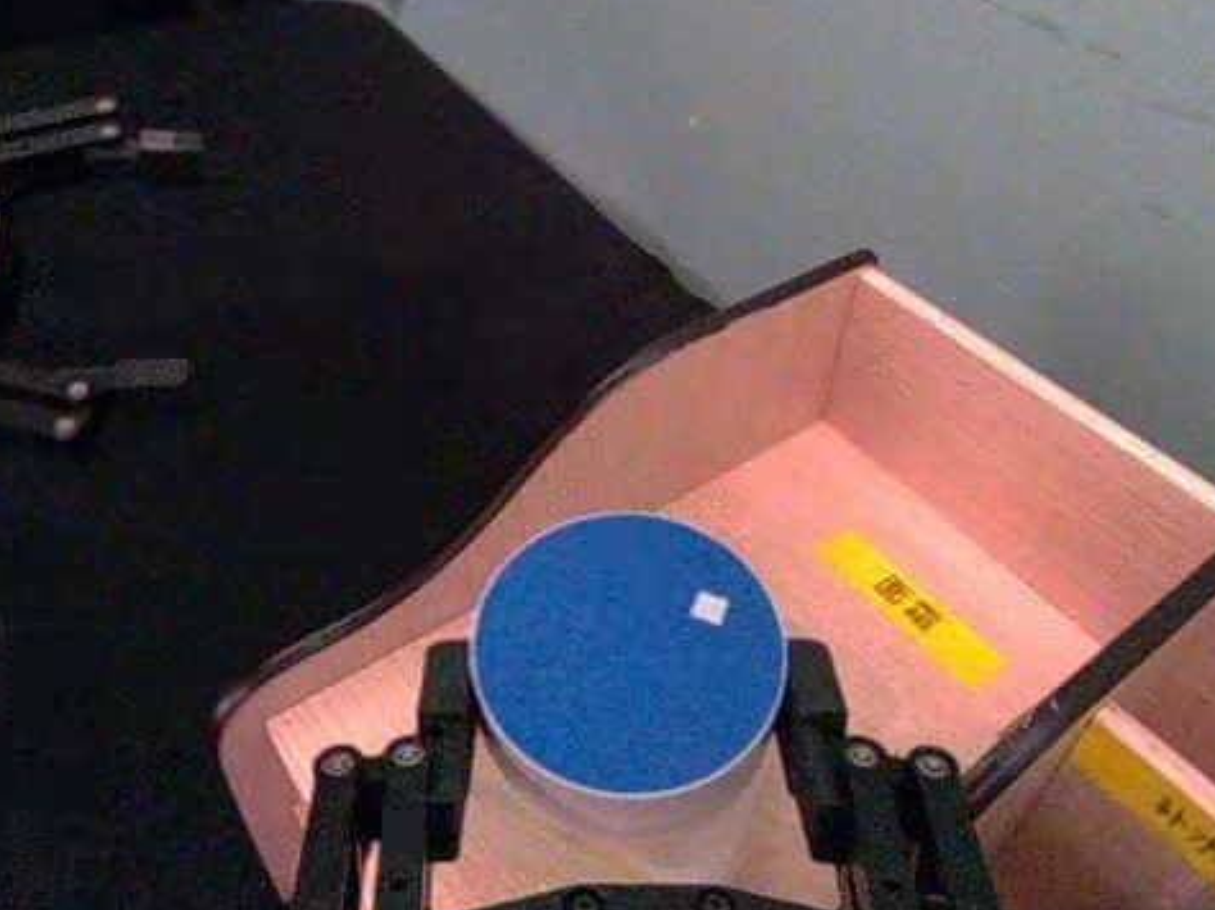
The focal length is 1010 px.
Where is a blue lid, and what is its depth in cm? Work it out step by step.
Position in the image: (629, 642)
Opposite edges: (472, 653), (785, 653)
Apparent size = 785 − 472 = 313 px
Real size ≈ 4.6 cm
Depth = focal length × real size / apparent size = 1010 × 4.6 / 313 = 14.8 cm
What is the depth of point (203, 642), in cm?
33.0
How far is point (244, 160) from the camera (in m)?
0.571
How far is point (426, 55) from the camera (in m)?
0.685
